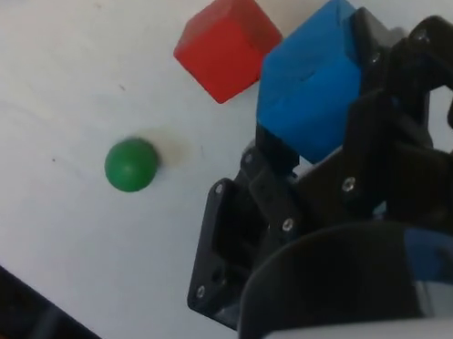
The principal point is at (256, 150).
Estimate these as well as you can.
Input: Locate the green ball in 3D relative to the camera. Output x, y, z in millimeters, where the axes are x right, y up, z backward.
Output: (-101, -12, -444)
